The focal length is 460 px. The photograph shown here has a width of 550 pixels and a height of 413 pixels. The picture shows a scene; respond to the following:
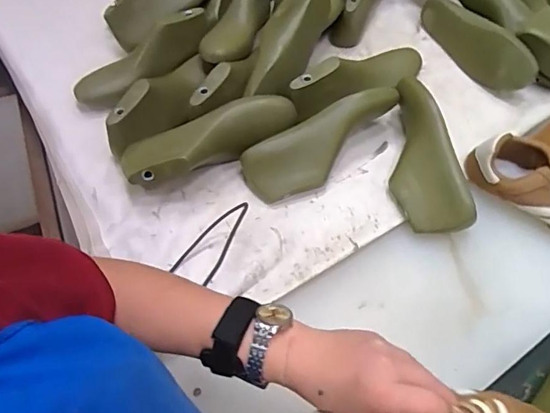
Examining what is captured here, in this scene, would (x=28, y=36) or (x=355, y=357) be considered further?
(x=28, y=36)

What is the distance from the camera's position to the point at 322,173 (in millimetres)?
688

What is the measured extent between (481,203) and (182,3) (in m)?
0.606

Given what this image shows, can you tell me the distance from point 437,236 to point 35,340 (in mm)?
553

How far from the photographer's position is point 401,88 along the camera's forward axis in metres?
0.737

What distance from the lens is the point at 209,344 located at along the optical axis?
0.366 metres

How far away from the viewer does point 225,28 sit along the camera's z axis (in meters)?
0.805

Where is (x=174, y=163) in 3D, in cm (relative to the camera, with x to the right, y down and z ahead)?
(-13.8, -5.9, 63.5)

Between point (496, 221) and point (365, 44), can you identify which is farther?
point (365, 44)

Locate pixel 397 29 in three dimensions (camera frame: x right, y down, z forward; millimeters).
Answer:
(239, -344, 898)

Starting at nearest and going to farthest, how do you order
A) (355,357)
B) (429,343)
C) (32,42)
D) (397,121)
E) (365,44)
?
1. (355,357)
2. (429,343)
3. (397,121)
4. (365,44)
5. (32,42)

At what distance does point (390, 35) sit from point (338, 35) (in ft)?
0.337

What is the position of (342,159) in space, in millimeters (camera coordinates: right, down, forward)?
(108, -75, 736)

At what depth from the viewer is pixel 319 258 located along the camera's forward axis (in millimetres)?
639

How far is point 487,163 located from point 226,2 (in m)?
0.554

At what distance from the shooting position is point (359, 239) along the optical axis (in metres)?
0.654

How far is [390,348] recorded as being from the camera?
0.355 meters

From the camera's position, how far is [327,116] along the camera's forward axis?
0.689m

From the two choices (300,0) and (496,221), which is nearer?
(496,221)

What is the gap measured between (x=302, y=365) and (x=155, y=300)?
0.424 feet

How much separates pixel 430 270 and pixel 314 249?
0.163 m

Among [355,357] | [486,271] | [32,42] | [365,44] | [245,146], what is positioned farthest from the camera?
[32,42]

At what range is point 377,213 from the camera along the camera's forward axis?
0.678 m
